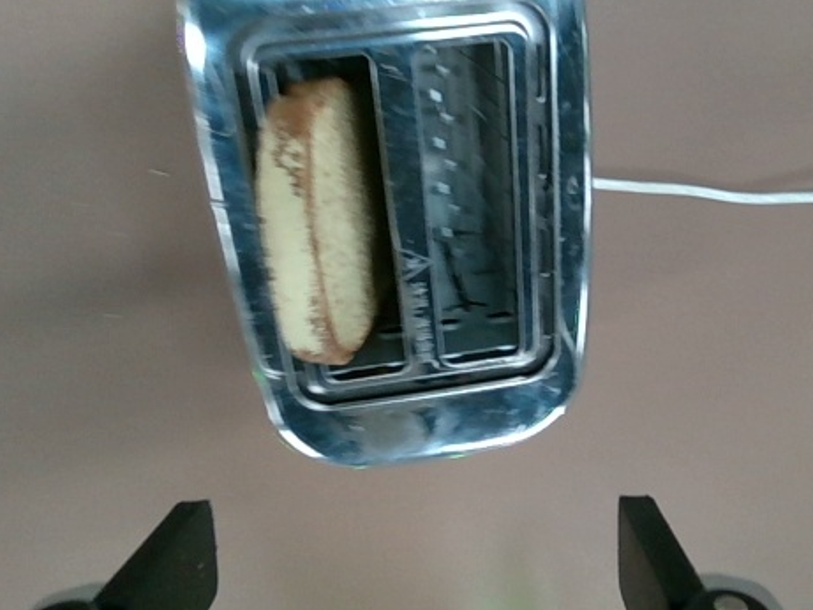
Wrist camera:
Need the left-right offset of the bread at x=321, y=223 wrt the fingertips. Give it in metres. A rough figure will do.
0.04 left
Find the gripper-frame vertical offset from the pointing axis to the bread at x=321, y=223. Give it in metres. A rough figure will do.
0.06 up
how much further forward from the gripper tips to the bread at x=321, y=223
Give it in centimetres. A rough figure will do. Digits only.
9
